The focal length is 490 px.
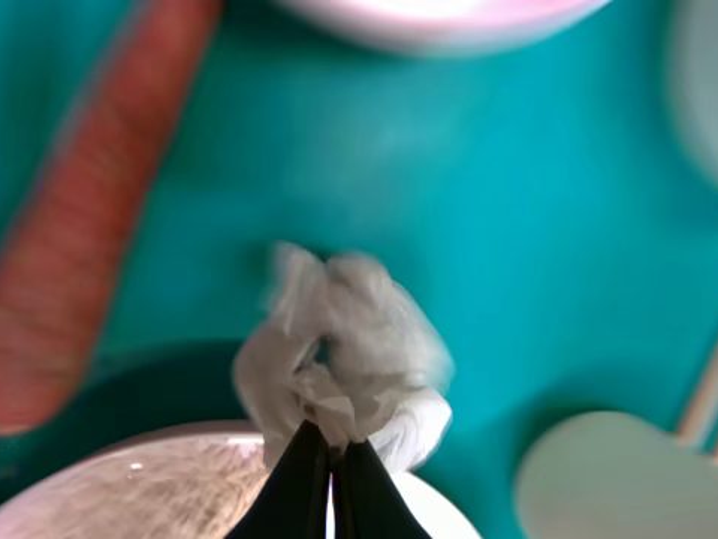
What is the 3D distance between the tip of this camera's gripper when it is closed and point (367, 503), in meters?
0.034

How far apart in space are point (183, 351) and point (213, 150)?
0.198 ft

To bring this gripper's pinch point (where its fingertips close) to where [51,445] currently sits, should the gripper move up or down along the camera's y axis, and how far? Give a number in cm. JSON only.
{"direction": "down", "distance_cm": 2.0}

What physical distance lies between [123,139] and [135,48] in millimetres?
21

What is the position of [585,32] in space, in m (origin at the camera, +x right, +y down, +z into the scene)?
(0.065, -0.068, 0.143)

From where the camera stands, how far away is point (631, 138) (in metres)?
0.155

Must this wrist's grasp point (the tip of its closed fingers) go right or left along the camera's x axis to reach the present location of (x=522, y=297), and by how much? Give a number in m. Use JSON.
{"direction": "right", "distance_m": 0.060}

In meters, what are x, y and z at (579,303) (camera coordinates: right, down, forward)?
(0.074, 0.011, 0.167)

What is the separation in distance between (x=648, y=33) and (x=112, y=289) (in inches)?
6.63

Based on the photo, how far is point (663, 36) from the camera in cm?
14.8

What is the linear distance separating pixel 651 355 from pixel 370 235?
0.114 m

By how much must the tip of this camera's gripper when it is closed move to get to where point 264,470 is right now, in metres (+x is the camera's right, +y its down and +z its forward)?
(-0.023, 0.029, 0.055)

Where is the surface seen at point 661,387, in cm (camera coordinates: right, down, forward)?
(11.1, 4.3, 18.4)

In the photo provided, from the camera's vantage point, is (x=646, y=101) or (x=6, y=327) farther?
(x=646, y=101)

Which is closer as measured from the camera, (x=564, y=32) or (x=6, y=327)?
(x=6, y=327)

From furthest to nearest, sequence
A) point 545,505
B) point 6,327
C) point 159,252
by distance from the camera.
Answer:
1. point 545,505
2. point 159,252
3. point 6,327

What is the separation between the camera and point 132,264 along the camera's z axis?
135 millimetres

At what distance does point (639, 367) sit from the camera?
0.179m

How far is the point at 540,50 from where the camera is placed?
14.2cm

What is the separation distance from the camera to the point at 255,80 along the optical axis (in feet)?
0.422

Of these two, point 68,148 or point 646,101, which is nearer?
point 68,148

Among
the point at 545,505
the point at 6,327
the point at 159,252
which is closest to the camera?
the point at 6,327

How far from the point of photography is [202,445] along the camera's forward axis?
14.3 cm

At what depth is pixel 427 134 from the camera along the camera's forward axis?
142 millimetres

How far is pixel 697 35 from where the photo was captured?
0.150m

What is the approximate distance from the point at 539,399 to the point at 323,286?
0.090 m

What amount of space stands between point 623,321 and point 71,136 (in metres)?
0.177
